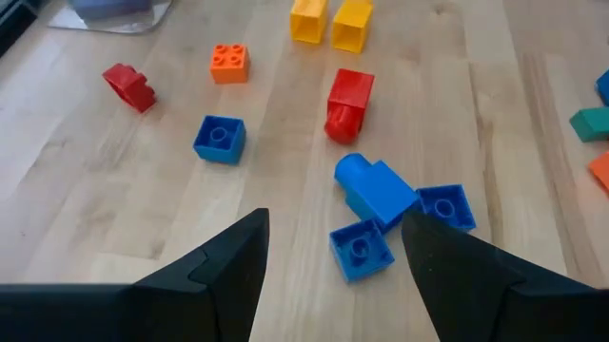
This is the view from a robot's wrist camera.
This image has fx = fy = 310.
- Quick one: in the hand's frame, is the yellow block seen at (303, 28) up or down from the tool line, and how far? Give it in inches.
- up 3.5 in
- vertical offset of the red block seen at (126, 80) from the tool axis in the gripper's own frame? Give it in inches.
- up 1.6 in
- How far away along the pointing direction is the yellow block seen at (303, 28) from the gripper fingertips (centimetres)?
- 24.9 cm
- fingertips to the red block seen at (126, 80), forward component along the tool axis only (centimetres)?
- 17.7 cm
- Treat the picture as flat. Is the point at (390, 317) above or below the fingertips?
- below
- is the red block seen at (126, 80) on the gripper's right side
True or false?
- false
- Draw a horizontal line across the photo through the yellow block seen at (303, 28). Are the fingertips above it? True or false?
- false
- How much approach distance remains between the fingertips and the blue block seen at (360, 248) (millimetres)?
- 76 mm
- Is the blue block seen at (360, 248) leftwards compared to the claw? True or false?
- false
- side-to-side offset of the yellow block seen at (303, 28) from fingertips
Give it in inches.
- left 0.6 in
